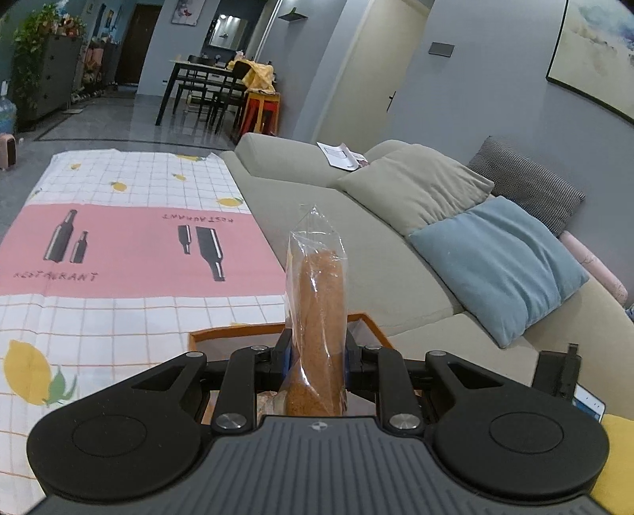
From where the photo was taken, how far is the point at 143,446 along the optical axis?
4.5cm

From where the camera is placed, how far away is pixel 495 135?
3.465 feet

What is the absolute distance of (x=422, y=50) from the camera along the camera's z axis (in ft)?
4.407

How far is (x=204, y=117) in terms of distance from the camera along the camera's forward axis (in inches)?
136.26

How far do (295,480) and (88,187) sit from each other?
793 mm

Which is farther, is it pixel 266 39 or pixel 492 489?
pixel 266 39

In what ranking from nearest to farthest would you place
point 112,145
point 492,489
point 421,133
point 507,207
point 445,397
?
point 492,489, point 445,397, point 507,207, point 421,133, point 112,145

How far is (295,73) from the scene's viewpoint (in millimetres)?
2516

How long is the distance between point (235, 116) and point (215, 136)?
55.6 cm

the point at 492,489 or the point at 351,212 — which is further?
the point at 351,212

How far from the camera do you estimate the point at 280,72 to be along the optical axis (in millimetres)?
2821

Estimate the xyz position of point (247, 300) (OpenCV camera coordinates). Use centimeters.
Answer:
(-11.7, 5.7, 47.2)

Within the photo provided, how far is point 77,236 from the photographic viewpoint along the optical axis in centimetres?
41.5

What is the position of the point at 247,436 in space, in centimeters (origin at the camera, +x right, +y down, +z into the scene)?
(-1.6, 3.7, 5.5)

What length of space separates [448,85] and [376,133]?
1.561 m

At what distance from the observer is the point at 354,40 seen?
208.9cm

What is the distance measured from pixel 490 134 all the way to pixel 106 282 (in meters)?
1.447

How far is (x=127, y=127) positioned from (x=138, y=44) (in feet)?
9.604

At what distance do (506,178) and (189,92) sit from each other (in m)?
4.492

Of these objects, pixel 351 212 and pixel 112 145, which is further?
pixel 112 145

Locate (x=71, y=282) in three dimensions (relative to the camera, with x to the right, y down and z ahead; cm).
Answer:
(-38.3, 2.6, 33.8)

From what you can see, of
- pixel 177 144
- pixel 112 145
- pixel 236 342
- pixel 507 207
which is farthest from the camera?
pixel 177 144

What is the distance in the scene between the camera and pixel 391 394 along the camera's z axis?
2.89 inches
